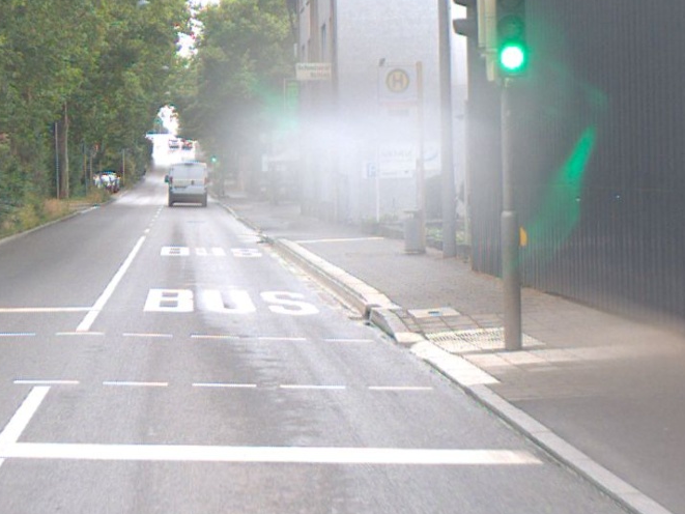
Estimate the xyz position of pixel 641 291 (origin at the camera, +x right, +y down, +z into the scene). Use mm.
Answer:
(2945, 324, 16775)

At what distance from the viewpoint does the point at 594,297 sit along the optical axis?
61.6 ft

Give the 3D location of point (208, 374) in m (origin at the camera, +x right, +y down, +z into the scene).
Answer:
(-1.09, 0.92, 13.64)

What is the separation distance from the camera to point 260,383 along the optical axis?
13.2 metres

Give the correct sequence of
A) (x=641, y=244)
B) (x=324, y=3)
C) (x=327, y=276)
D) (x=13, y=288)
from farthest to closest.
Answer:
(x=324, y=3) > (x=327, y=276) > (x=13, y=288) > (x=641, y=244)

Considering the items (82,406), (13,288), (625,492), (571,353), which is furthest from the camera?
(13,288)

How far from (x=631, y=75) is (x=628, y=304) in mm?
2209

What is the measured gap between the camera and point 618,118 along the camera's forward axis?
17.5 meters

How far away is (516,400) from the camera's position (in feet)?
39.7

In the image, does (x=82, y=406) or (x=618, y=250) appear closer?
(x=82, y=406)

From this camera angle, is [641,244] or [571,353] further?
[641,244]

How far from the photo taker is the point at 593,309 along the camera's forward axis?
18.3m

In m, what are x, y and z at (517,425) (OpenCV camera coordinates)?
(1.15, 1.05, 11.19)

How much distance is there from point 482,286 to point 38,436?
12193 mm

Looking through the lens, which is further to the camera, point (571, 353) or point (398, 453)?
point (571, 353)

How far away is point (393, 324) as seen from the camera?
60.2 feet

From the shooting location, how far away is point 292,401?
1208 centimetres

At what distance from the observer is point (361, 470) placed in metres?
9.36

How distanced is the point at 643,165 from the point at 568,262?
340cm

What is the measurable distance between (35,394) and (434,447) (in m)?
3.42

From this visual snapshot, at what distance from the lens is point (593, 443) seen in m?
10.1

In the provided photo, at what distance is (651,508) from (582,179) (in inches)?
438

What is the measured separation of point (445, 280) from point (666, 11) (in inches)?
320
